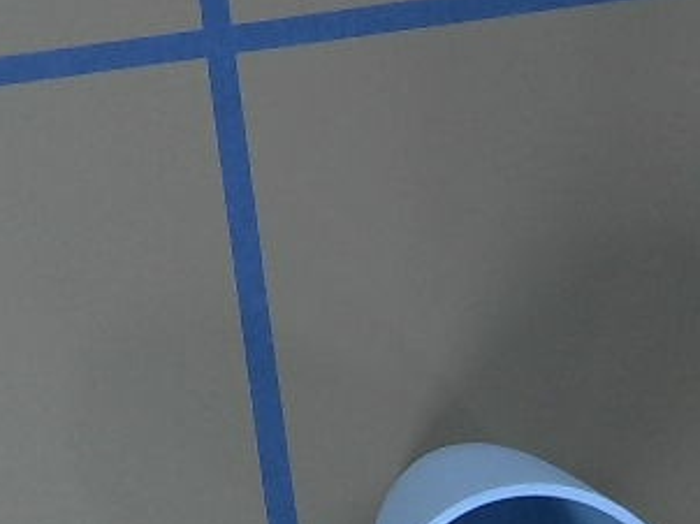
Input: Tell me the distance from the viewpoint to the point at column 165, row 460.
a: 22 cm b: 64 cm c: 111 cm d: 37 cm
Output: d
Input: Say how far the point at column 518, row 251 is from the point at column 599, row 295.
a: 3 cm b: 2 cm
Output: a
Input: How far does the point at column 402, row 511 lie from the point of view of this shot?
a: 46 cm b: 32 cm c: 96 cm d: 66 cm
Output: b
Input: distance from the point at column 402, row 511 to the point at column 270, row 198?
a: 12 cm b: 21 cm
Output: a
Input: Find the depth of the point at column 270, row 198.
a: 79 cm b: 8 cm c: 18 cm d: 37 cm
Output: d
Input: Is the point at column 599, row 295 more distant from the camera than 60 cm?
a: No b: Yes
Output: a
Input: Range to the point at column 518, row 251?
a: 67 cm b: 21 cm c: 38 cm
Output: c
